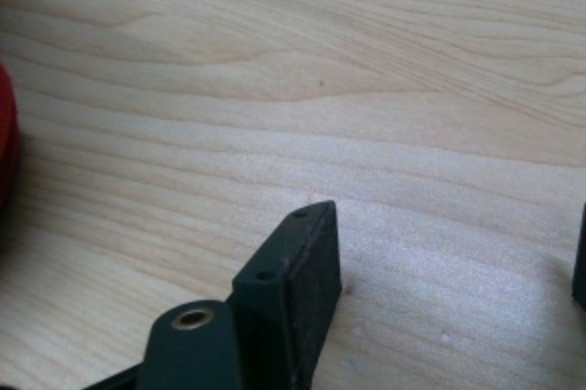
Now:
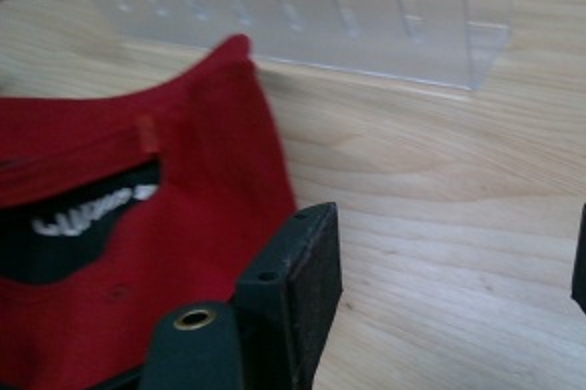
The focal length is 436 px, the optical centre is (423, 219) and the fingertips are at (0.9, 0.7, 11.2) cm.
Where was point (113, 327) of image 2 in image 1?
out of view
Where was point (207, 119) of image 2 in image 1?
out of view
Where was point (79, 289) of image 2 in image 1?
out of view
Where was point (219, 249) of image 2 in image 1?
out of view
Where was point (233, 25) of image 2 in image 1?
out of view
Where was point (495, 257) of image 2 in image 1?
[328, 172]
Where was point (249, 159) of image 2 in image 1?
out of view
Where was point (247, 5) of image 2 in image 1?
out of view
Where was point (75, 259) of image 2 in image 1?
out of view
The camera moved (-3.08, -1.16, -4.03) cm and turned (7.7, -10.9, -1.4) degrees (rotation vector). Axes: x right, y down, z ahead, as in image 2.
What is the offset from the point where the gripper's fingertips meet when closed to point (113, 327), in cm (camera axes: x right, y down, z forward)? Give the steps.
Same point in image 1: out of view, so can't triangulate
Estimated depth ≈ 16.5 cm
Right of the camera ≈ -11.9 cm
Down from the camera ≈ 4.1 cm
Offset = (right, down, depth) - fingertips = (-11.9, 4.1, 16.5) - (0.9, 0.7, 11.2) = (-12.8, 3.4, 5.3) cm
Would the fingertips close on that exact spot? no
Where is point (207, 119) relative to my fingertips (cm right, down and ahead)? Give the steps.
Same point in image 1: out of view, so can't triangulate
Estimated depth ≈ 19.6 cm
Right of the camera = (x - centre x) · depth / focal length = (207 - 423) · 19.6 / 436 = -9.7 cm
Down from the camera = (y - centre y) · depth / focal length = (119 - 219) · 19.6 / 436 = -4.5 cm
Offset = (right, down, depth) - fingertips = (-9.7, -4.5, 19.6) - (0.9, 0.7, 11.2) = (-10.6, -5.2, 8.4) cm
Would the fingertips close on that exact spot? no
